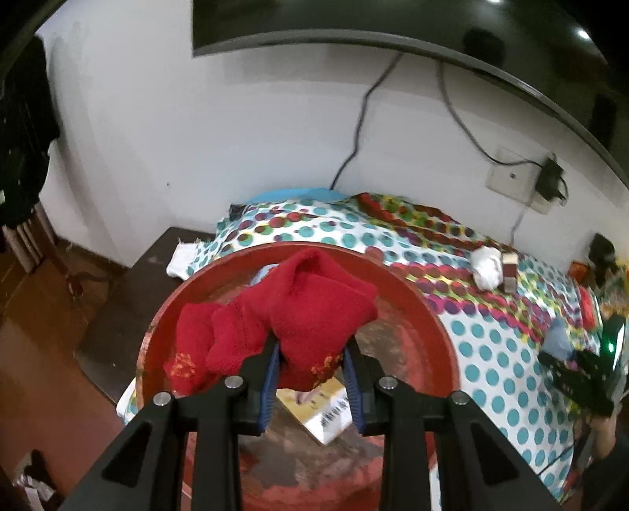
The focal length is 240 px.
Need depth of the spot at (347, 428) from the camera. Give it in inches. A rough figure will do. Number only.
8

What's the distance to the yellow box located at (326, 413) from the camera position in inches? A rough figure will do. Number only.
7

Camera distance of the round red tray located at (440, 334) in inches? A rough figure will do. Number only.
9

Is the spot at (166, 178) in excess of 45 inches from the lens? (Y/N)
N

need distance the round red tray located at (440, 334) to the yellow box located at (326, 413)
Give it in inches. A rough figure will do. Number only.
6

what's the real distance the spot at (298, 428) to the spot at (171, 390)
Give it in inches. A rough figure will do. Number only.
5

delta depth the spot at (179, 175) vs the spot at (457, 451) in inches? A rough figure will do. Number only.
18

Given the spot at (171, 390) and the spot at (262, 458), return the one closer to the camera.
spot at (262, 458)

